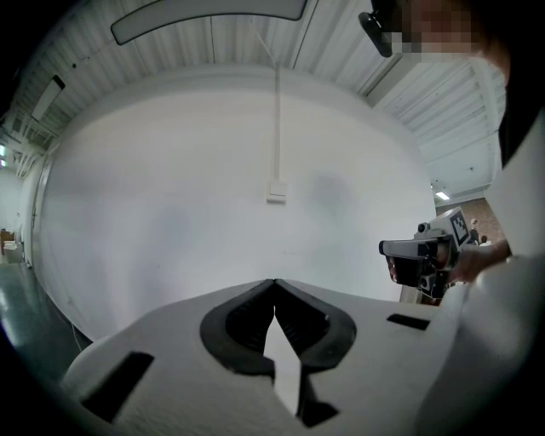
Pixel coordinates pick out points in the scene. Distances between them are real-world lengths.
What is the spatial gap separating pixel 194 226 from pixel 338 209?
0.698 m

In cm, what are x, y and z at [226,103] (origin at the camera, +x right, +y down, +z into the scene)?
(-29.0, -69.6, 60.5)

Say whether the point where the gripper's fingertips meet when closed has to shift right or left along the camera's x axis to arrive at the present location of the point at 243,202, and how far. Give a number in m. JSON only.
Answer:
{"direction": "left", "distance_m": 0.142}

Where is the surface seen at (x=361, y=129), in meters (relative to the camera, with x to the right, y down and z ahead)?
(0.691, -0.690, 0.779)

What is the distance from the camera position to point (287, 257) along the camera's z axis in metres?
0.555

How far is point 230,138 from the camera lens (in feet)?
1.903

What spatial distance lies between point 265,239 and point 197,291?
0.384 m

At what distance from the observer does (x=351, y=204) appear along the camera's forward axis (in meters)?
0.651

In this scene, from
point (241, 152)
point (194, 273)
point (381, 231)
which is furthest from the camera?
point (381, 231)

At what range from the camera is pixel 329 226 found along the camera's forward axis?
0.611 metres

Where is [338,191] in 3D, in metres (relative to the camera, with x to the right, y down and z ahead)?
(0.351, -0.142, 0.647)

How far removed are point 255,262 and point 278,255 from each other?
107 mm

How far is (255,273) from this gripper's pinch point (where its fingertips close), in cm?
46.2

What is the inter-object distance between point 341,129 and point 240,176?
0.779m

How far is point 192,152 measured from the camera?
538 millimetres

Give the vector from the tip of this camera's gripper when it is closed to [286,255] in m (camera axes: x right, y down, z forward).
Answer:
(0.049, 0.119, 0.446)

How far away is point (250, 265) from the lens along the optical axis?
1.720 feet

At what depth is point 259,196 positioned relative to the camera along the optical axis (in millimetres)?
568

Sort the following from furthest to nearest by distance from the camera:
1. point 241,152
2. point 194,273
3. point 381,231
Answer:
1. point 381,231
2. point 241,152
3. point 194,273

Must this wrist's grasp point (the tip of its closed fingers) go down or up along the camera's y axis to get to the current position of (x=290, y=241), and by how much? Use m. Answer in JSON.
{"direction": "down", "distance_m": 0.055}

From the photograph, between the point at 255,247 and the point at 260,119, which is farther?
the point at 260,119

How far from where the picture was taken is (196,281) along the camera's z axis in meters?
0.473

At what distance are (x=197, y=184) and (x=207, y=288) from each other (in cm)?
46.4

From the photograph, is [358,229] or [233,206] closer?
[233,206]

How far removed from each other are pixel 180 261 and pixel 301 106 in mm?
1134

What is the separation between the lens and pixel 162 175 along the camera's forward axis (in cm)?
49.7
